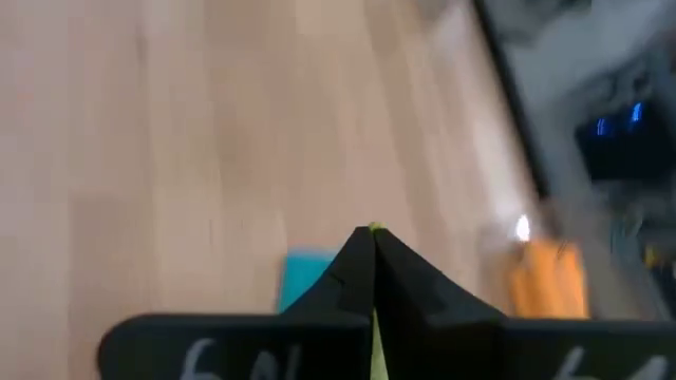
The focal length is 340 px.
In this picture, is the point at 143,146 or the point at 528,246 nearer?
the point at 143,146

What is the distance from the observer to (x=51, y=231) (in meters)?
0.20

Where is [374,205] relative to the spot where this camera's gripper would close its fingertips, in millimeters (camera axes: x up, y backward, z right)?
(4, -225, 26)

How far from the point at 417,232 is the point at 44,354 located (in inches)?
11.75

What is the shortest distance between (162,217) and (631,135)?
2.85 meters

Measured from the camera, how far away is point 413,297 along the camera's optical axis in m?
0.06

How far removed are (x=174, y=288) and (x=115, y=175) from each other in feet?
0.28

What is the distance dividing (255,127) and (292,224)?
0.09m

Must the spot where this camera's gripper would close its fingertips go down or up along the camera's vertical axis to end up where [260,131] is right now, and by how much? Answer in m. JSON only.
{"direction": "up", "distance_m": 0.069}

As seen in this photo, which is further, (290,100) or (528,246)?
(528,246)

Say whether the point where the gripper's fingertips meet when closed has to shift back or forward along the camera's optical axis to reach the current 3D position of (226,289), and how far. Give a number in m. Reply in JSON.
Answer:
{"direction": "forward", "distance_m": 0.135}

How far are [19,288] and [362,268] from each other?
0.721 ft

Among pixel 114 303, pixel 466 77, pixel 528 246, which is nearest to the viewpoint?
pixel 114 303

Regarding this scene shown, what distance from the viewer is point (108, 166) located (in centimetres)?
23.0

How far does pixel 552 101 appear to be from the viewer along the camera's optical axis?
2.36m

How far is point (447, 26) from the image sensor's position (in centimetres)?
50.3

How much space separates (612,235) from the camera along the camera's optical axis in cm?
221.9

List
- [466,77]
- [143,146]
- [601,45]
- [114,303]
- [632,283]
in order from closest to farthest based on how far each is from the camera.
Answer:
[114,303], [143,146], [466,77], [632,283], [601,45]

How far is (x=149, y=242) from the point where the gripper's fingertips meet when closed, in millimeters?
183

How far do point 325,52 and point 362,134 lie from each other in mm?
98

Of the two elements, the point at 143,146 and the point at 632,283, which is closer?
the point at 143,146

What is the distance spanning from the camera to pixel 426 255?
348 millimetres

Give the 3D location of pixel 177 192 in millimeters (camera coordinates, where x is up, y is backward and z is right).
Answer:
(-2, -248, -116)

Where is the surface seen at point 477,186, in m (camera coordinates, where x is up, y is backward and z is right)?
(0.005, -0.425, 0.176)

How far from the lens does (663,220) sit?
2.39 meters

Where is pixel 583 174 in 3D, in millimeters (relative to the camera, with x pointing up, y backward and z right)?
(103, -2275, 1657)

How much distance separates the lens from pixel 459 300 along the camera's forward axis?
6.3cm
